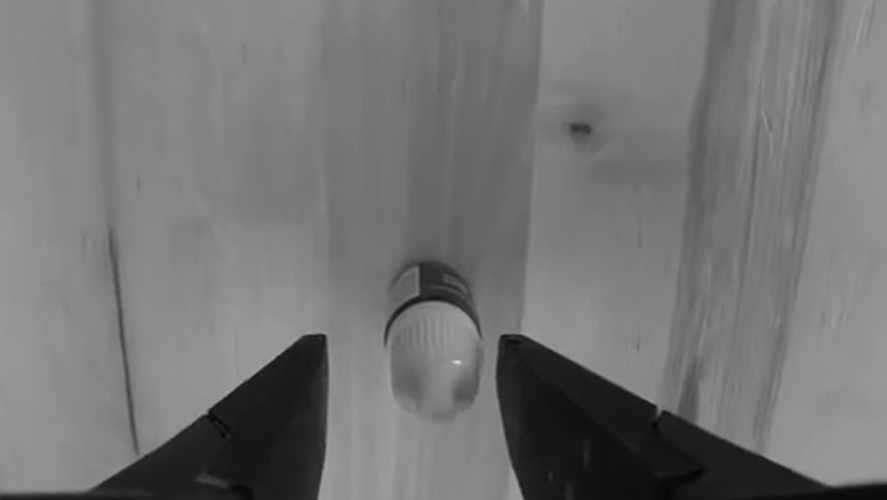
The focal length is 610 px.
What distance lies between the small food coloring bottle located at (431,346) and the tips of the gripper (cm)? 0.5
